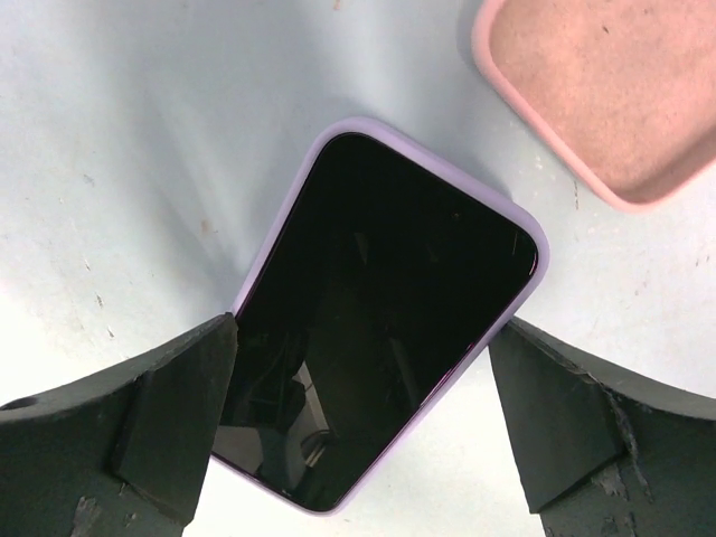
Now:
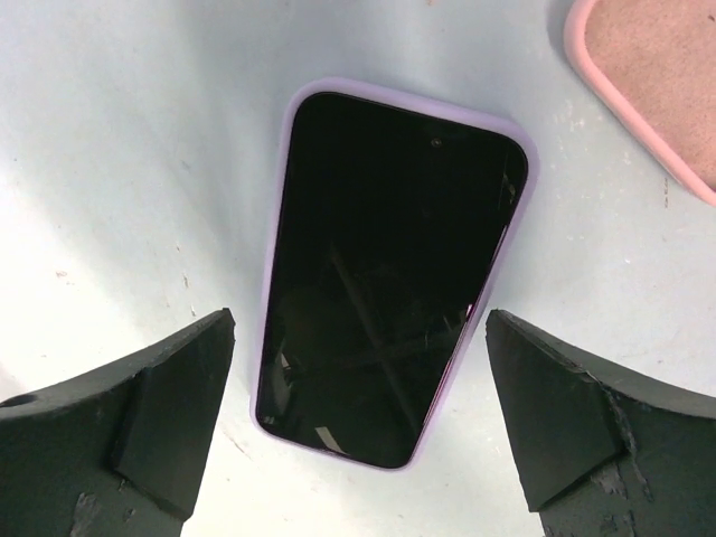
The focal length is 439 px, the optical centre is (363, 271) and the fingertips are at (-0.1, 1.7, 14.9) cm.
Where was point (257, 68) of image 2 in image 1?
[159, 74]
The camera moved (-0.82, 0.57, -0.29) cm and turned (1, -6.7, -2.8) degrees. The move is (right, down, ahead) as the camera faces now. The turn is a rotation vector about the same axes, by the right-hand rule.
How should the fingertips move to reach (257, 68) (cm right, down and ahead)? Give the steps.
In image 1: (159, 74)
Lens distortion: small
Without the rotation = (159, 74) rotated by (-1, 6.7, 2.8) degrees = (229, 84)
Parallax in x = 229 - 257 = -28 px
Pixels from centre = 229 - 363 = -134 px
Depth = (focal length · move right - pixels from centre · move ahead) / parallax = (439 · (-0.82) - (-134) · (-0.29)) / (-28) = (-359.98 - 38.86) / (-28) = -398.84 / (-28) = 14.2 cm
Right of the camera = (x - centre x) · depth / focal length = (257 - 363) · 14.2 / 439 = -3.4 cm
Down from the camera = (y - centre y) · depth / focal length = (68 - 271) · 14.2 / 439 = -6.6 cm
From the fingertips = (right, down, depth) - fingertips = (-3.4, -6.6, 14.2) - (-0.1, 1.7, 14.9) = (-3.3, -8.3, -0.7) cm
Would the fingertips close on that exact spot? no
